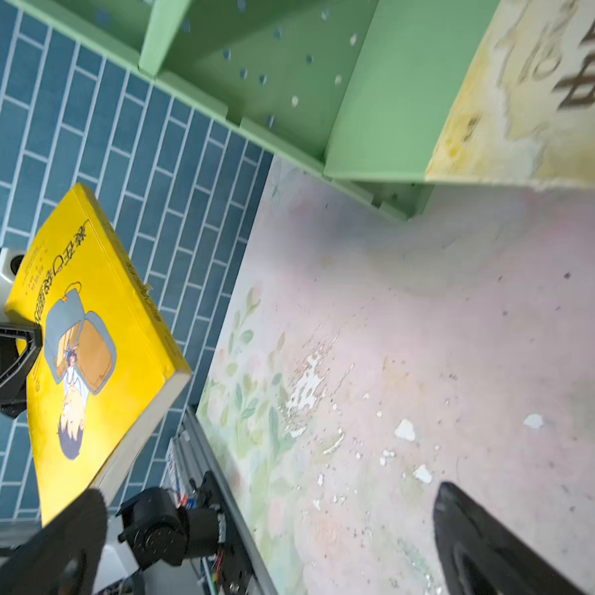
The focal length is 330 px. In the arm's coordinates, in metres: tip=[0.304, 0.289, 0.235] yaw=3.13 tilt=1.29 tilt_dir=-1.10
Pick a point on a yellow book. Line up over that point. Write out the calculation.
Yellow book: at (108, 377)
Spot straight below the gripper: (582, 515)
Offset right in the picture ≈ -0.107 m
Offset up in the picture ≈ 0.063 m
Picture right, in the arm's axes = (cos(yaw), sin(yaw)) = (cos(3.13), sin(3.13)) = (-1.000, 0.012)
Picture up, in the arm's axes = (-sin(yaw), cos(yaw)) = (-0.012, -1.000)
Move = offset right × picture right + offset up × picture up = -0.107 × (-1.000, 0.012) + 0.063 × (-0.012, -1.000) = (0.106, -0.064) m
Goal = tip + move = (0.304, 0.289) + (0.106, -0.064) = (0.410, 0.225) m
Length of the move = √(0.106² + (-0.064)²) = 0.124 m
Lined up to begin with (within 0.02 m)? 0.124 ≥ 0.02, so no
